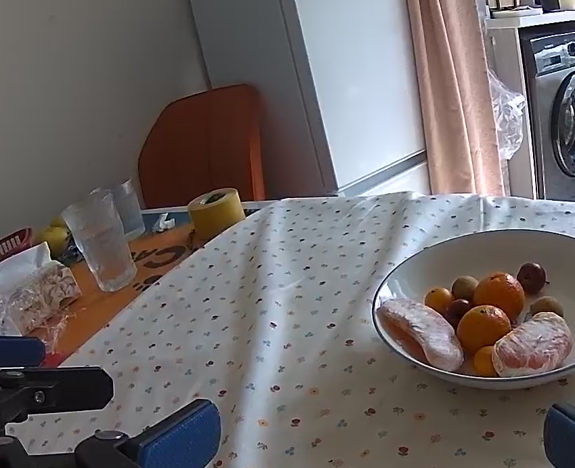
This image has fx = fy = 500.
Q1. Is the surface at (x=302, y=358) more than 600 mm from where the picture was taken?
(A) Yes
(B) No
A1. B

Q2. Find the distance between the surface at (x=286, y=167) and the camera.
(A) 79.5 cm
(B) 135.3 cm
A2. B

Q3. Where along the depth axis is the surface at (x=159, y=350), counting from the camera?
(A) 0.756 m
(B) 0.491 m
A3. B

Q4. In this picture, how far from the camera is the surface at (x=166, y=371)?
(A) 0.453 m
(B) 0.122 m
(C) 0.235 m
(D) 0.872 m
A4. A

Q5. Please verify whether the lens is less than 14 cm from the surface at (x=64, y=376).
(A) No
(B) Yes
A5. A

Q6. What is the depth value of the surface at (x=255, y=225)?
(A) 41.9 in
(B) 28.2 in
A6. B

